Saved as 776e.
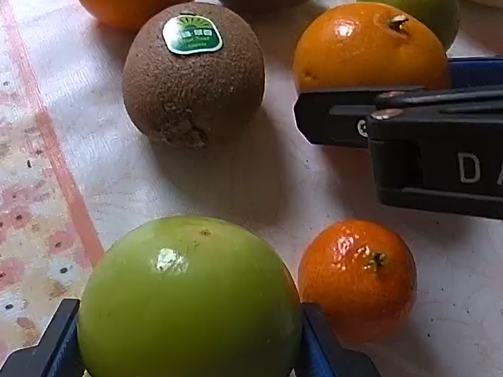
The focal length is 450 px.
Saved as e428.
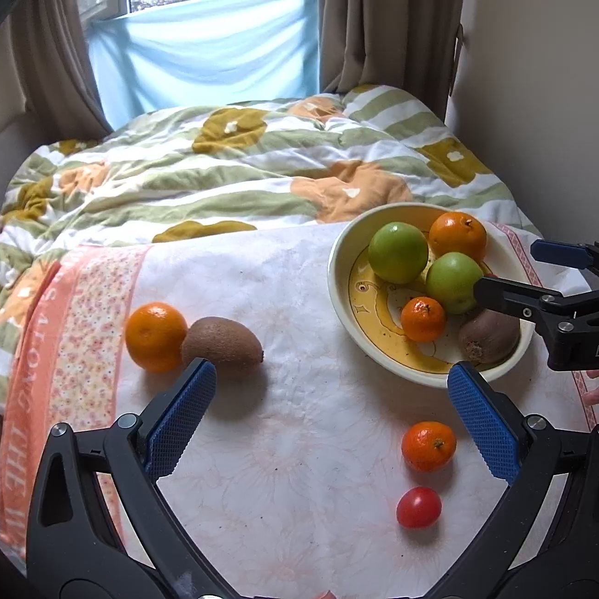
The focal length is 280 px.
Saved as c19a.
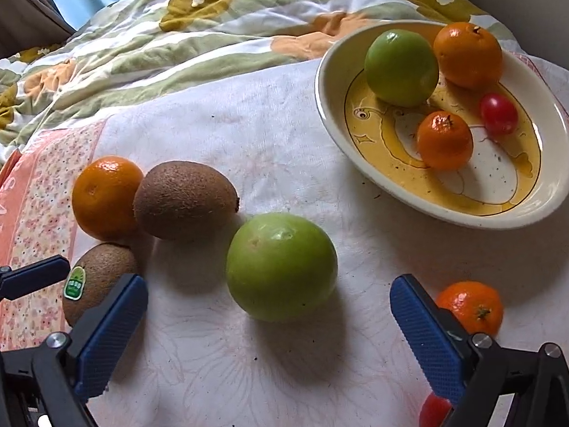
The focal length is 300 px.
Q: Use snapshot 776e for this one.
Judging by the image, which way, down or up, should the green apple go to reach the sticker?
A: up
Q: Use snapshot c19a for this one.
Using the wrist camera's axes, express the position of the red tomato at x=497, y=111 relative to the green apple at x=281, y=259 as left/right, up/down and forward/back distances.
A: 15.2 centimeters right, 8.3 centimeters up and 3.4 centimeters forward
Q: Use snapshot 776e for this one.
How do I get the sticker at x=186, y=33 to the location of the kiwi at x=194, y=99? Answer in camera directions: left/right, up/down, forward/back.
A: 0.2 centimeters right, 2.3 centimeters down and 0.6 centimeters back
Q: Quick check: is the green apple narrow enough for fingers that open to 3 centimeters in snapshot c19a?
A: no
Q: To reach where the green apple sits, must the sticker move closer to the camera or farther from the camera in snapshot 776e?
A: closer
